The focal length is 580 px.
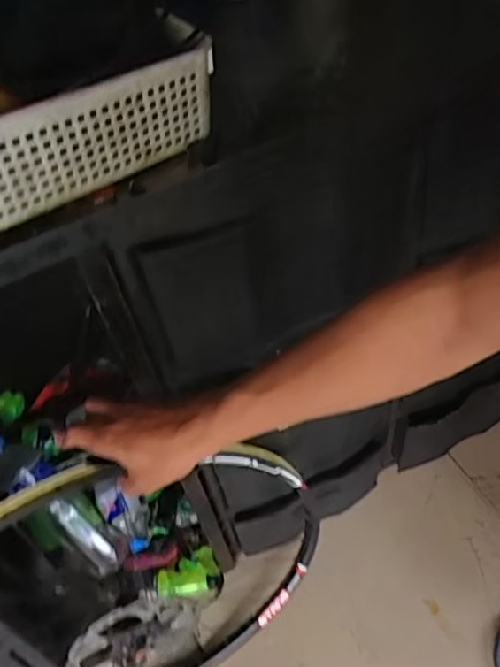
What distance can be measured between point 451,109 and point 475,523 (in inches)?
32.23

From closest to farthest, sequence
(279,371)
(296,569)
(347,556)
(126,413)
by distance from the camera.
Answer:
(279,371) < (126,413) < (296,569) < (347,556)

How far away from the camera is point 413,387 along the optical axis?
454 mm

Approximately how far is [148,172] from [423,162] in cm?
28.5

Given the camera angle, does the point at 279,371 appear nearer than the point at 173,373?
Yes

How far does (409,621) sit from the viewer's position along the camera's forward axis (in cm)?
102.4

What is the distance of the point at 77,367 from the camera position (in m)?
1.221

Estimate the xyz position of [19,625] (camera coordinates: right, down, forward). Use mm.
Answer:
(-301, 383, 785)

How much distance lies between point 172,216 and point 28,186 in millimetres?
108

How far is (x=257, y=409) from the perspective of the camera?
488 mm

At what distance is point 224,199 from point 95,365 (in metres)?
0.776

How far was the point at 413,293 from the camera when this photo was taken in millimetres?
416

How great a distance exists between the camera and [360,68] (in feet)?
1.932

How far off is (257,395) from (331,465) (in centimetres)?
56.0

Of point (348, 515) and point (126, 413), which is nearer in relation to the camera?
point (126, 413)

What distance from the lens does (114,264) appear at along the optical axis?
499mm

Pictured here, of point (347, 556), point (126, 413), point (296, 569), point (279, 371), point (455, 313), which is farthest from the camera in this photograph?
point (347, 556)

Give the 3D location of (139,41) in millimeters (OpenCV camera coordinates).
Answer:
(-94, -249, 493)

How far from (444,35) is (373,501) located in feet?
2.726

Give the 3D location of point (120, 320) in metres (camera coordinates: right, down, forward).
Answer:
(-0.121, -0.012, 0.551)

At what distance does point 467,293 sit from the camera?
1.260ft

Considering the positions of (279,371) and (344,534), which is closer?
(279,371)

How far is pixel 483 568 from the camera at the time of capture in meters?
1.062
